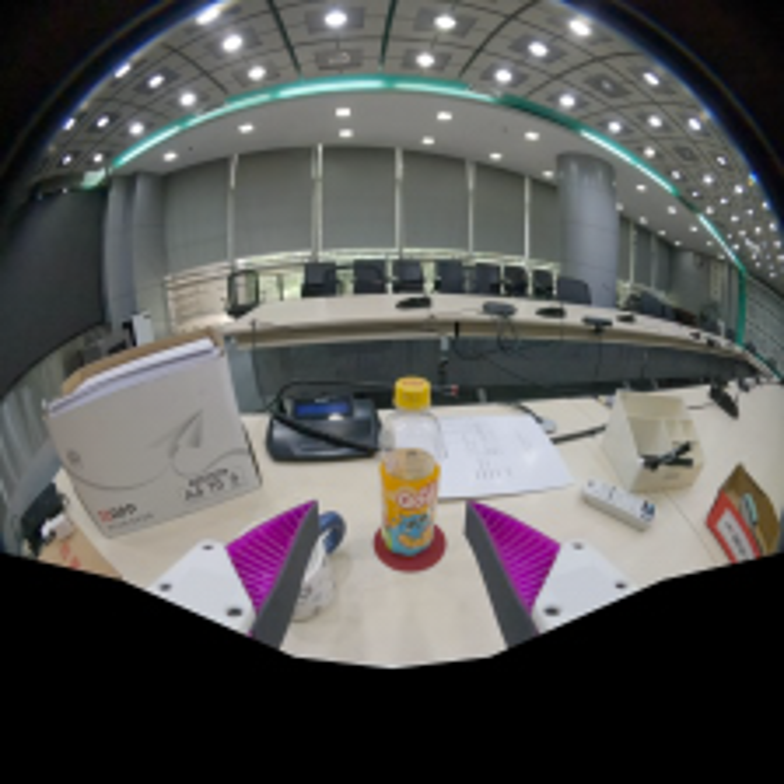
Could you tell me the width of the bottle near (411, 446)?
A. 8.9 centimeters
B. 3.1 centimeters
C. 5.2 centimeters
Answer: C.
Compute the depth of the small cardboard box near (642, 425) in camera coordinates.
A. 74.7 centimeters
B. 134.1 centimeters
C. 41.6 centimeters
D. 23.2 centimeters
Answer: C.
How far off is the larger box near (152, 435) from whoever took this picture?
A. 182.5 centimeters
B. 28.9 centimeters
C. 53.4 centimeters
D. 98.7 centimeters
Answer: B.
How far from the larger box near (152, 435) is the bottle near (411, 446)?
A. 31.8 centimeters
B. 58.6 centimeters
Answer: A.
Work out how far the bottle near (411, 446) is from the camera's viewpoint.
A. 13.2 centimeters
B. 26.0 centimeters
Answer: B.
